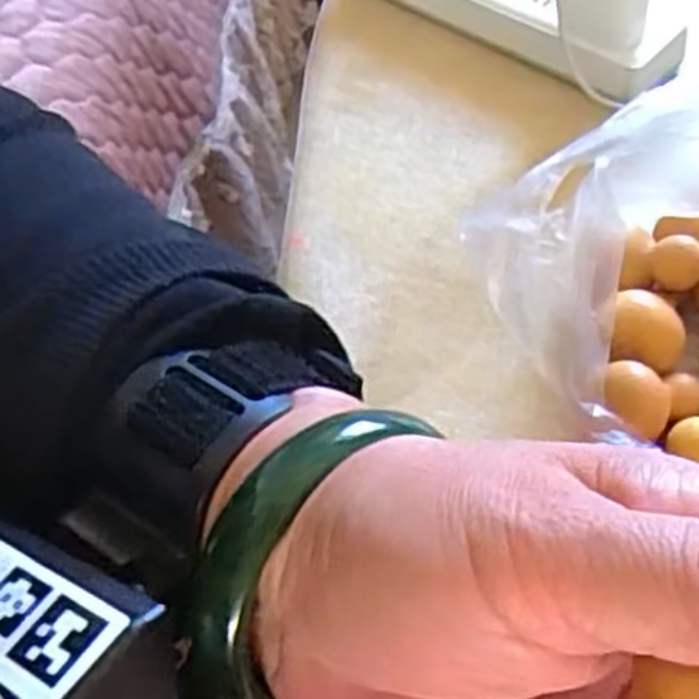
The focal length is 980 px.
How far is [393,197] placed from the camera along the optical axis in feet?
1.53

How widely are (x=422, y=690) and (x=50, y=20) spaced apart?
2.028ft

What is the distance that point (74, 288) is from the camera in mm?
256

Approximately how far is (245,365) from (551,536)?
0.10m

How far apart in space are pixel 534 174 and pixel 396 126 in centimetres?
18.5

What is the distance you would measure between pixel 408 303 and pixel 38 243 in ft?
0.65

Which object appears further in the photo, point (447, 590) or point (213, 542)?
point (213, 542)

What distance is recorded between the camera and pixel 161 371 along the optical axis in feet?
0.77

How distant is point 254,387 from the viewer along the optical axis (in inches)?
9.19

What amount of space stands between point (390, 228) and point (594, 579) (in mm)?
312

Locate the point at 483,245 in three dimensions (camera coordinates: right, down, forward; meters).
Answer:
(0.049, -0.038, 0.350)

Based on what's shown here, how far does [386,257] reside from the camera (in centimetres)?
44.6

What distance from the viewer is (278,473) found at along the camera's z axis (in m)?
0.22

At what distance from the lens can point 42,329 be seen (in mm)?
253

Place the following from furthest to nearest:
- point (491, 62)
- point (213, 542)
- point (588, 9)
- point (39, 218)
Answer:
point (491, 62) → point (588, 9) → point (39, 218) → point (213, 542)

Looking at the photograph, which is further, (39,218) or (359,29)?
(359,29)

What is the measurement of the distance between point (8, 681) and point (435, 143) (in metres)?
0.35

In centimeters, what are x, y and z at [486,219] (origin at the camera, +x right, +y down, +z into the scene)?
(5.1, -4.8, 35.6)

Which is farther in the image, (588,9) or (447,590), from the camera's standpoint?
(588,9)

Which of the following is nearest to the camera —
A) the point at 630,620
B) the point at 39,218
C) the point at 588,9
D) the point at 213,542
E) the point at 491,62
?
the point at 630,620

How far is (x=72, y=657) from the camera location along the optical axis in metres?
0.20

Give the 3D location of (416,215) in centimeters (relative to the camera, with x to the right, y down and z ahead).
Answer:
(3.2, -6.3, 45.6)

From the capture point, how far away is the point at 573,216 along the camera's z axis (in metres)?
0.35
